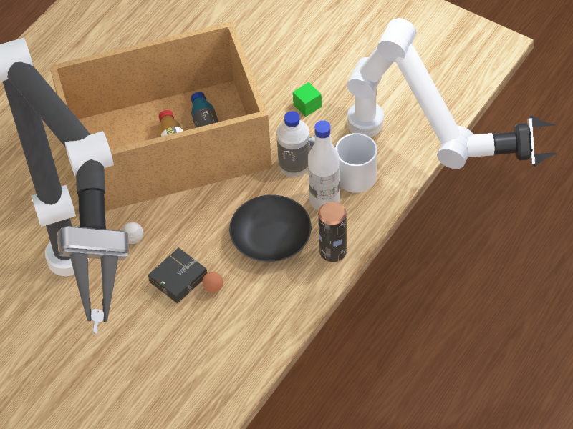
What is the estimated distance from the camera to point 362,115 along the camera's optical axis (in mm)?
3089

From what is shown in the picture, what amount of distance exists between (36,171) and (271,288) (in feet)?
1.657

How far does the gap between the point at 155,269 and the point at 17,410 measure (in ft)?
1.224

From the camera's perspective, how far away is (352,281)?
2.927 metres

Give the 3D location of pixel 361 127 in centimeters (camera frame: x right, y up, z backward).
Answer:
(15.2, 17.7, -309.9)

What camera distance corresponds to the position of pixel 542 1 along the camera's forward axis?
4448mm

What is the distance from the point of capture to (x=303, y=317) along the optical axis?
2.879 meters

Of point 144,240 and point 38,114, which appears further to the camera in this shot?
point 144,240

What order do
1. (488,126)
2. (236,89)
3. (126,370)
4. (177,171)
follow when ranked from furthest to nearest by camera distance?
1. (488,126)
2. (236,89)
3. (177,171)
4. (126,370)

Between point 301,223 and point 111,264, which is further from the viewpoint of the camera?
point 301,223

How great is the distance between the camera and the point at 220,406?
2.774 meters

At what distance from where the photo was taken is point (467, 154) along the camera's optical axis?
2.912 metres

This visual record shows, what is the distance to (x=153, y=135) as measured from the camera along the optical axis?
3146mm

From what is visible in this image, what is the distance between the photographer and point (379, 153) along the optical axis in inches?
122.06

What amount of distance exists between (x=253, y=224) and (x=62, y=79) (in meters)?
0.488

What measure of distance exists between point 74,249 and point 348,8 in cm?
109.8

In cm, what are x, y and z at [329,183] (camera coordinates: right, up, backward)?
(8.2, 6.0, -294.7)
